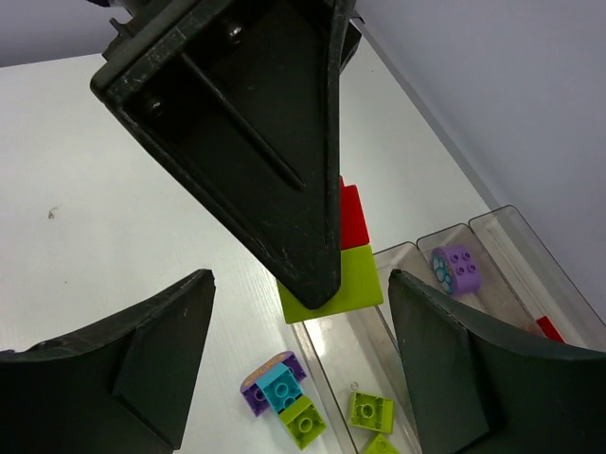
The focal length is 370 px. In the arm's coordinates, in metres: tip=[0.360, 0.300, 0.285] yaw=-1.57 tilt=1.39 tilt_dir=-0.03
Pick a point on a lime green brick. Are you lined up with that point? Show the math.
Lime green brick: pixel (346, 282)
Spot straight below the gripper: (299, 277)
Offset right in the image ≈ 0.010 m
Offset up in the image ≈ -0.014 m
Image right, in the arm's axes = (cos(yaw), sin(yaw)) = (cos(-1.57), sin(-1.57)) = (0.001, -1.000)
Image up, in the arm's axes = (-sin(yaw), cos(yaw)) = (1.000, 0.001)
Move = offset right × image right + offset up × image up = 0.010 × (0.001, -1.000) + (-0.014) × (1.000, 0.001) = (-0.014, -0.010) m
Target = tip + move = (0.360, 0.300) + (-0.014, -0.010) = (0.346, 0.290) m
Distance to move = √((-0.014)² + (-0.010)²) = 0.017 m
Lined up (within 0.02 m)? 0.017 < 0.02, so yes
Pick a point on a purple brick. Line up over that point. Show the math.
Purple brick: pixel (454, 268)
Spot straight below the gripper: (299, 277)
Offset right in the image ≈ 0.217 m
Offset up in the image ≈ 0.121 m
Image right, in the arm's axes = (cos(yaw), sin(yaw)) = (cos(-1.57), sin(-1.57)) = (0.001, -1.000)
Image up, in the arm's axes = (-sin(yaw), cos(yaw)) = (1.000, 0.001)
Move = offset right × image right + offset up × image up = 0.217 × (0.001, -1.000) + 0.121 × (1.000, 0.001) = (0.121, -0.217) m
Target = tip + move = (0.360, 0.300) + (0.121, -0.217) = (0.481, 0.083) m
Distance to move = √(0.121² + (-0.217)²) = 0.248 m
Lined up before the move (within 0.02 m)? 0.248 ≥ 0.02, so no
